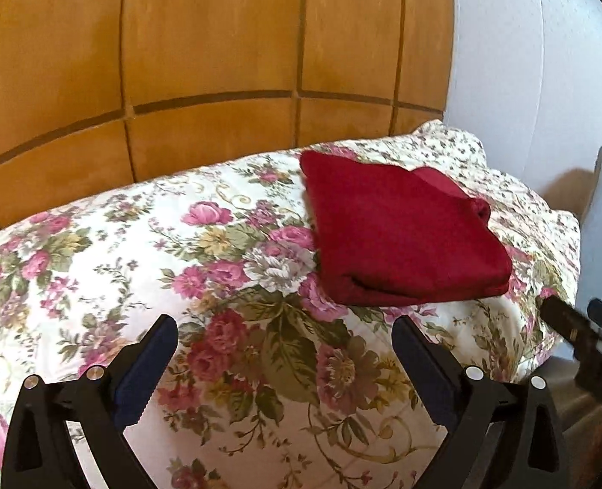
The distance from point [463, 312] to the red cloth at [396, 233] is 0.109 m.
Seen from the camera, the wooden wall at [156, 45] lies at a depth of 0.337 m.
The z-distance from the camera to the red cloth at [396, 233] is 0.220 m.
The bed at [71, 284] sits 0.210 m from the camera.
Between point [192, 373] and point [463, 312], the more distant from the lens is point [463, 312].
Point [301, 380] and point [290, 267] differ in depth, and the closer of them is point [301, 380].
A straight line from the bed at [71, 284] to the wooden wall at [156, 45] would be 0.445 m long.
